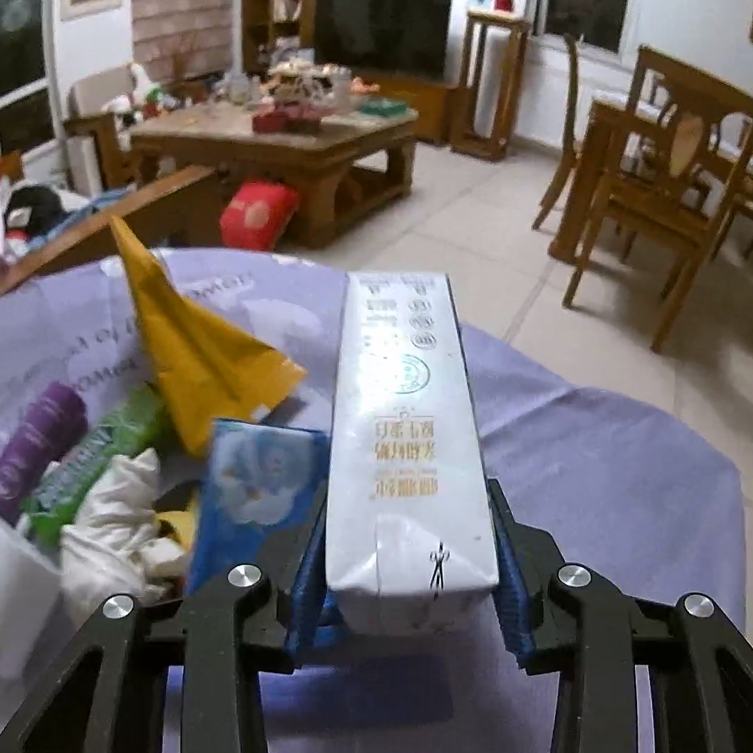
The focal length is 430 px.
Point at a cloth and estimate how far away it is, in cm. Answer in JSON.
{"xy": [629, 492], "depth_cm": 18.5}
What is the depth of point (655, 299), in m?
1.648
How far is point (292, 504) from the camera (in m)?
0.131
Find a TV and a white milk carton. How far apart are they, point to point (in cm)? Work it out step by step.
TV: at (363, 30), depth ≈ 237.8 cm
White milk carton: at (409, 523), depth ≈ 10.4 cm
Offset in the image plane ≈ 280.3 cm
Depth offset = 237.8 − 10.4 = 227.4 cm
Straight-line distance = √(offset in the image plane² + depth offset²) = √(280.3² + 227.4²) = 360.9 cm
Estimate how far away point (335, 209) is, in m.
1.625
